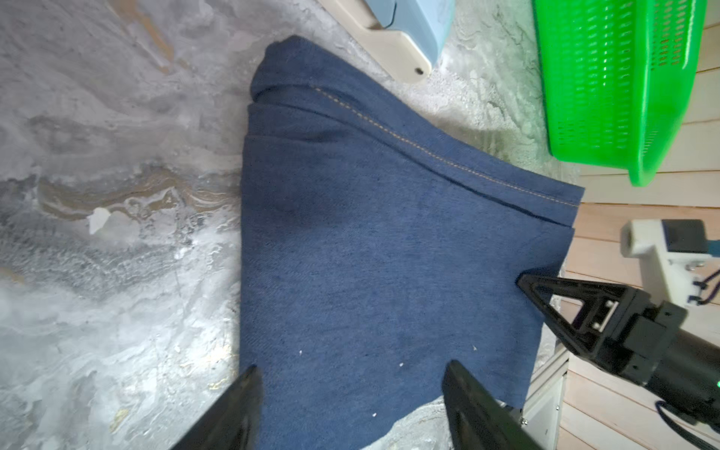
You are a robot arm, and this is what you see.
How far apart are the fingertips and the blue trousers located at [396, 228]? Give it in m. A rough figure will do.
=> About 0.10 m
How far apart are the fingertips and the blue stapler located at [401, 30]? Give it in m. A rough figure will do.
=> About 0.18 m
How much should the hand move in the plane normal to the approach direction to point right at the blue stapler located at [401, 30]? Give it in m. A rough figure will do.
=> Right 0.03 m, up 0.12 m
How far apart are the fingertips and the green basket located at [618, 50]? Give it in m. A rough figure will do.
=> About 0.37 m
